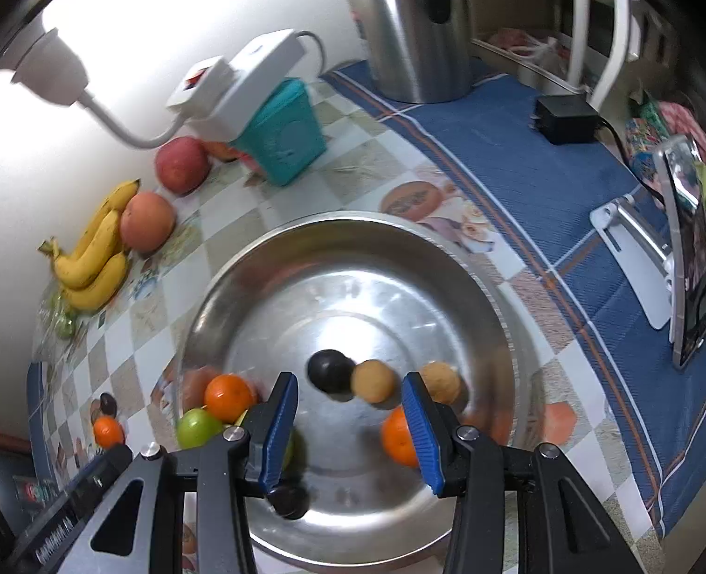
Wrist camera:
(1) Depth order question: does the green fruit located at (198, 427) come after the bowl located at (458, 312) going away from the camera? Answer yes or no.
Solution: No
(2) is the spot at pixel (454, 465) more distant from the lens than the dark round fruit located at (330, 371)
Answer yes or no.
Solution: No
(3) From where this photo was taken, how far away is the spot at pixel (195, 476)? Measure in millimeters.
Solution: I'd say 57 mm.
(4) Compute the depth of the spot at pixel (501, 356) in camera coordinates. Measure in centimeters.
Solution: 13.9 cm or so.
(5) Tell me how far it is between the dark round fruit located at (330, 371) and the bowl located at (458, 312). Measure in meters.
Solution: Estimated: 0.086 m.
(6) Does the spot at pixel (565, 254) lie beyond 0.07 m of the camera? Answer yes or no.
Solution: Yes
